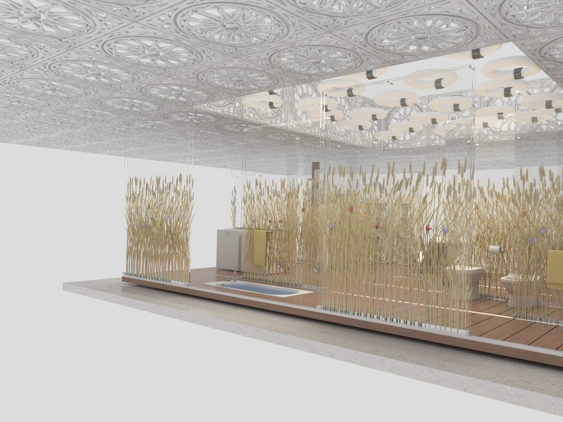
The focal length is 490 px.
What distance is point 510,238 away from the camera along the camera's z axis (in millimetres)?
6810

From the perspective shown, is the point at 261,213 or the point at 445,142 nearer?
the point at 445,142

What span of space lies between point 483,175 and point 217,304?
167 inches

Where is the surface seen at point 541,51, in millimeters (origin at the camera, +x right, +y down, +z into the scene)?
(2566, -1575, 4848)

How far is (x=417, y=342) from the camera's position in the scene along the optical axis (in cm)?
508

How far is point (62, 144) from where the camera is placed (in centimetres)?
1257

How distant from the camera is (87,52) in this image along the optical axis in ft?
17.2

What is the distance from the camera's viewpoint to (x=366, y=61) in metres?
5.29

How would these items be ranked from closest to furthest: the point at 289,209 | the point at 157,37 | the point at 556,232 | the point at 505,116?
the point at 157,37 → the point at 556,232 → the point at 505,116 → the point at 289,209

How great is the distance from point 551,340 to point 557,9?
291cm

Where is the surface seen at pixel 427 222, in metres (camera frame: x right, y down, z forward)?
(1.48, 0.12, 4.98)

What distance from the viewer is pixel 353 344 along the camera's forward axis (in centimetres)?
493

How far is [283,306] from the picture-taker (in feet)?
20.5

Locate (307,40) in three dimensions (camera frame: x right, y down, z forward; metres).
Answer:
(0.24, -1.63, 4.70)

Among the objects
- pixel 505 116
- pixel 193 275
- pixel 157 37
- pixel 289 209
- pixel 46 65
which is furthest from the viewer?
pixel 193 275

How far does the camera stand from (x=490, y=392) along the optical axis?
12.8 feet

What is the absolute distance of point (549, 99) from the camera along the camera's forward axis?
212 inches

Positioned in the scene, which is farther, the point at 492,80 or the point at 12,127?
the point at 12,127

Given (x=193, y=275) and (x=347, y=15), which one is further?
(x=193, y=275)

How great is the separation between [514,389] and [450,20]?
3035 mm

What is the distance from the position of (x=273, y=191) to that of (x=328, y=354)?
364 cm

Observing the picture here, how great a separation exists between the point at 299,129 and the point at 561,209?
3854 millimetres

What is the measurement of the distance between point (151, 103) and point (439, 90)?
4.48 m
